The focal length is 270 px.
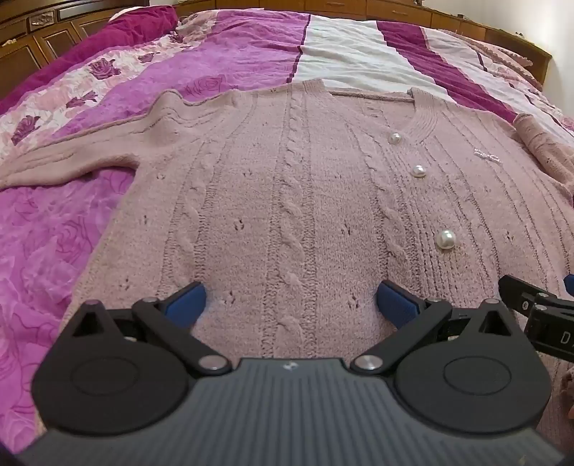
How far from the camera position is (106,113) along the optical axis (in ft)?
1.15

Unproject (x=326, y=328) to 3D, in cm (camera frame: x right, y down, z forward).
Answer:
(1.8, 5.4, 12.5)

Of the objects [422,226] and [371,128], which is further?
[371,128]

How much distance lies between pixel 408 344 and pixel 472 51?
1156mm

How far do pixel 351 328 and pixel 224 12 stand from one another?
1340mm

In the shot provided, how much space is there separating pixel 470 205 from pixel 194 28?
1.32m

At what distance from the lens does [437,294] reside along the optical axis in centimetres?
13.0

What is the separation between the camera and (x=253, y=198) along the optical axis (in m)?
0.18

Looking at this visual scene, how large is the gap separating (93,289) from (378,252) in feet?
0.57

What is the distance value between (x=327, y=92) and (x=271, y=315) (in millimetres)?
314

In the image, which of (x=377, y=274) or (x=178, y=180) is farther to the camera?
(x=178, y=180)

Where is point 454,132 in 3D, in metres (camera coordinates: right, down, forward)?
(0.199, -0.107, 0.268)

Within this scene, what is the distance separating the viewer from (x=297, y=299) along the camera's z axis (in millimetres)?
137

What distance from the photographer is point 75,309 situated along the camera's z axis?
110 mm

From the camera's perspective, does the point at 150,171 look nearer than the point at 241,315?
No

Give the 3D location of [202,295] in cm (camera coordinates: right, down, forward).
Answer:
(-4.6, 3.9, 13.1)

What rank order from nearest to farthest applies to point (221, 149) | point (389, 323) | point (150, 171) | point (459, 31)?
point (389, 323) < point (150, 171) < point (221, 149) < point (459, 31)

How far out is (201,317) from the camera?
0.13 meters

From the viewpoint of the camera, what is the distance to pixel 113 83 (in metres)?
0.52

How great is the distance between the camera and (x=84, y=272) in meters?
0.13

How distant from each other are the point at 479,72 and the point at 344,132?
75.2 centimetres

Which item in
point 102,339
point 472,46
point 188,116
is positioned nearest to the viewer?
point 102,339

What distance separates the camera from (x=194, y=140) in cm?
24.4
